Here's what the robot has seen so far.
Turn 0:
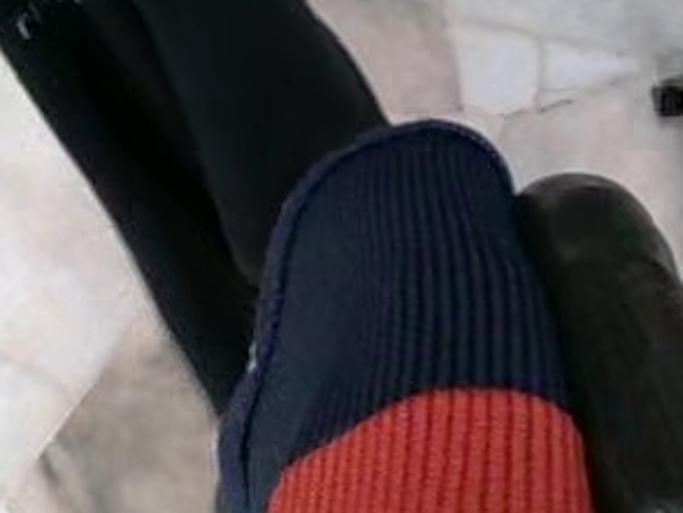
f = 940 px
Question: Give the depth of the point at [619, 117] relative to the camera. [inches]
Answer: 32.8 inches

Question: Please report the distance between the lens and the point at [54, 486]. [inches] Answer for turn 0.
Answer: 30.1 inches

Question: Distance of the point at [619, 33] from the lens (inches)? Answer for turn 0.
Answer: 34.0 inches

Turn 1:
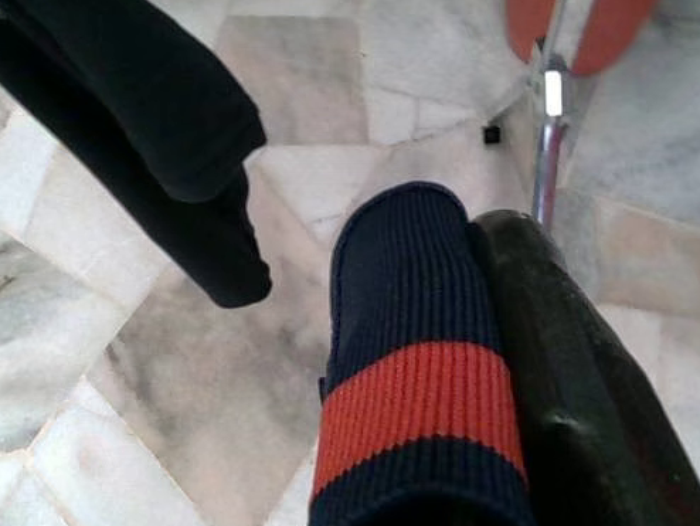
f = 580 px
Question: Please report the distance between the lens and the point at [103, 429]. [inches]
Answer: 29.9 inches

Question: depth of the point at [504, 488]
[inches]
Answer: 3.1 inches

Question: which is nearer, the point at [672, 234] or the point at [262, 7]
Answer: the point at [672, 234]

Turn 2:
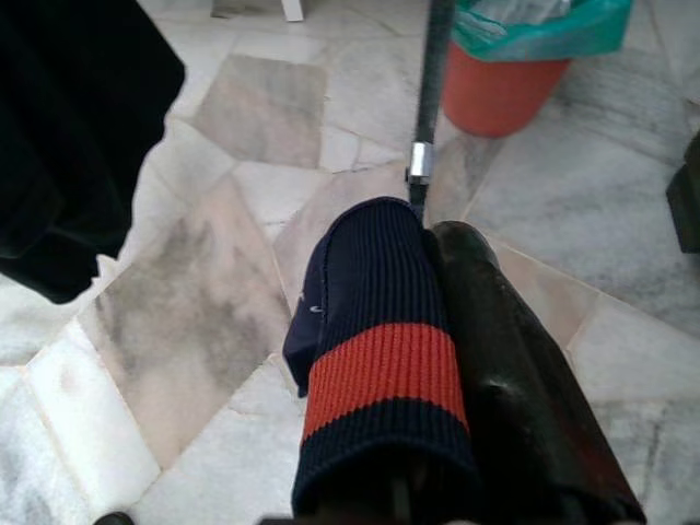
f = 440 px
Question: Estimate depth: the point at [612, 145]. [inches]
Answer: 33.3 inches

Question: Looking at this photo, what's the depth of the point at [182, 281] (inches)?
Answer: 31.1 inches

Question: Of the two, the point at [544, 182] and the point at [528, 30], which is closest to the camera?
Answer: the point at [528, 30]

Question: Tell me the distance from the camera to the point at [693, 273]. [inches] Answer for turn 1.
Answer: 28.7 inches

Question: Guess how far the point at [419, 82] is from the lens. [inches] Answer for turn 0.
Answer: 34.2 inches

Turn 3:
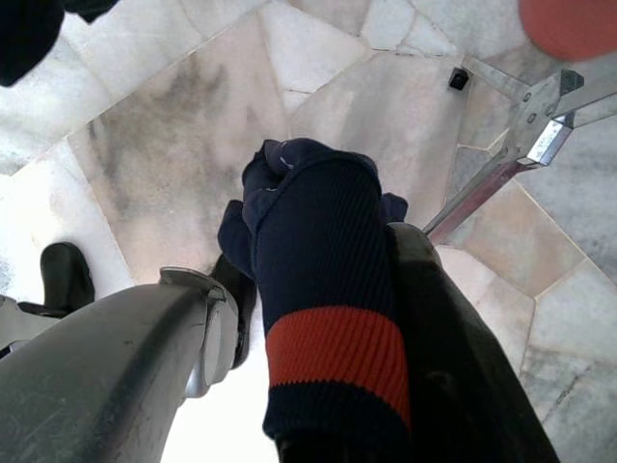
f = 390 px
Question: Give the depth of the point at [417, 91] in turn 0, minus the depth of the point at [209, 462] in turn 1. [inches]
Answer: 5.5 inches

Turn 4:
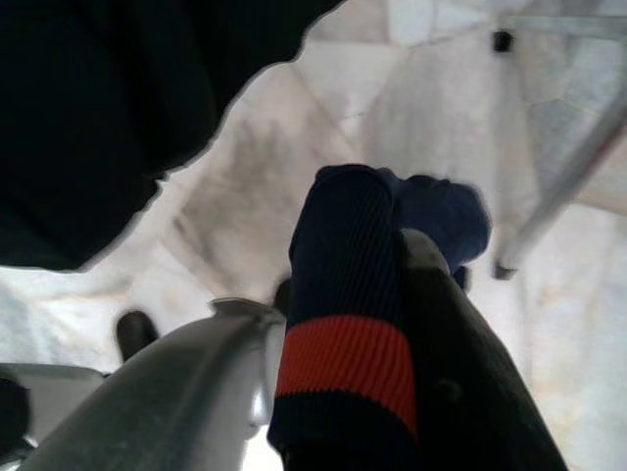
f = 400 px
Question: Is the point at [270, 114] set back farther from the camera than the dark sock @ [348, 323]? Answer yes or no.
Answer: yes

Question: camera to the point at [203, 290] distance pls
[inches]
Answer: 26.6 inches

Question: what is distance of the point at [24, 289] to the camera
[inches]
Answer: 27.6 inches

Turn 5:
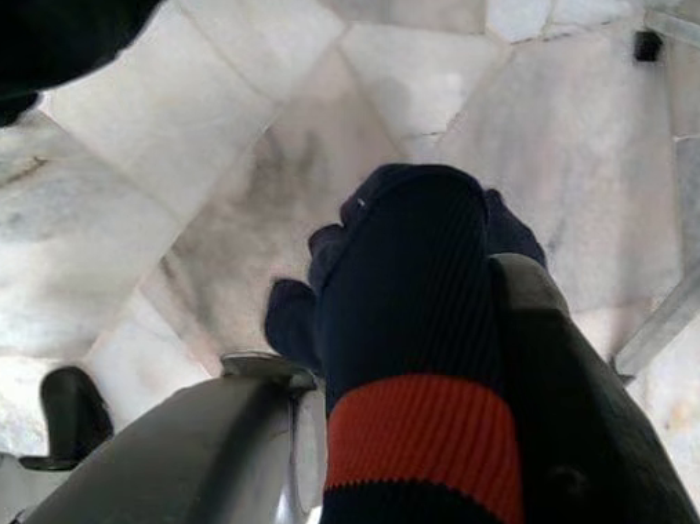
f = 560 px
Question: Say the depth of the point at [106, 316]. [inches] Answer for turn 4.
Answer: 27.1 inches

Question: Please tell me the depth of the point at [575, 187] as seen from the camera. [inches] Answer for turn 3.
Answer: 26.5 inches

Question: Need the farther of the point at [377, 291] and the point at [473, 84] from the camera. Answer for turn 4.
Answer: the point at [473, 84]

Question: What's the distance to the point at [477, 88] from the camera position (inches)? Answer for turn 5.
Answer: 25.2 inches

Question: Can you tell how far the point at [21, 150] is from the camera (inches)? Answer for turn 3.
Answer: 25.1 inches

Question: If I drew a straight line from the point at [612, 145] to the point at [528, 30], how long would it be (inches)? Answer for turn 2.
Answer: 15.6 inches

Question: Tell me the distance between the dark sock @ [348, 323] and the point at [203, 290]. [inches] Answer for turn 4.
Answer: 25.5 inches

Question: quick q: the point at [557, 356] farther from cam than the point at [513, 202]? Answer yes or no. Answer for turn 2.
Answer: no

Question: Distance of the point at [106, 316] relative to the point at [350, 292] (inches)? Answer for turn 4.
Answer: 29.0 inches

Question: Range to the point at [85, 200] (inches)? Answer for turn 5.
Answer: 27.4 inches

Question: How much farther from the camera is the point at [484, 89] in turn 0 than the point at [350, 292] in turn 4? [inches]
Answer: 31.2 inches

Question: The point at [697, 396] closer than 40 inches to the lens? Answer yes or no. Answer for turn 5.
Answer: yes

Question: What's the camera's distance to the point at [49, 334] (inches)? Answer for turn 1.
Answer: 32.4 inches

